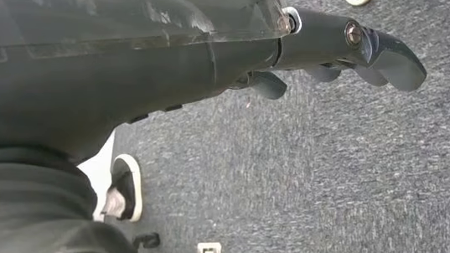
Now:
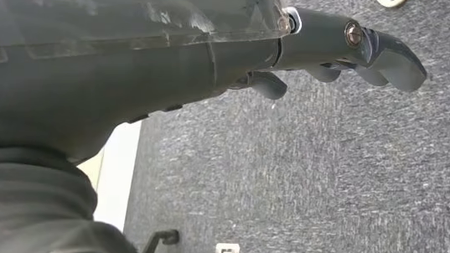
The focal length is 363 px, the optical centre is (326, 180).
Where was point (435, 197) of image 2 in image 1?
[406, 185]
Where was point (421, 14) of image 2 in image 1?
[386, 11]
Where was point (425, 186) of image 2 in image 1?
[396, 175]
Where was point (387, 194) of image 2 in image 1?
[361, 185]
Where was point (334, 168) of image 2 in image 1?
[310, 163]
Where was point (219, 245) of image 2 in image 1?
[200, 245]
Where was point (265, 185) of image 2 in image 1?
[243, 183]
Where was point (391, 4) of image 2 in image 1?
[358, 2]
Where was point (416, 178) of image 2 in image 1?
[387, 168]
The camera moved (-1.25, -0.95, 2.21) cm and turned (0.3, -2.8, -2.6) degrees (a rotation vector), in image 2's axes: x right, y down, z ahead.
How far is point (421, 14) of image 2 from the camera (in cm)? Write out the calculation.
In image 1: (386, 11)
Lens distortion: small
With the camera's turn undone = (386, 11) rotated by (-0.3, 2.8, 2.6) degrees = (412, 15)
Parallax in x = 412 - 421 = -9 px, too small to triangulate
Depth ~ 70.9 cm
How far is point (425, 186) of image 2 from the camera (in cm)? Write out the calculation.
In image 1: (396, 175)
Lens distortion: small
With the camera's turn undone = (396, 175) rotated by (-0.3, 2.8, 2.6) degrees = (415, 180)
Parallax in x = 415 - 425 = -10 px
Pixels from centre = 415 - 326 = 89 px
Depth = (focal length * move right - pixels from centre * move ahead) / parallax = (363 * (-1.25) - 89 * 2.21) / (-10) = (-453.75 - 196.69) / (-10) = -650.44 / (-10) = 65.0 cm
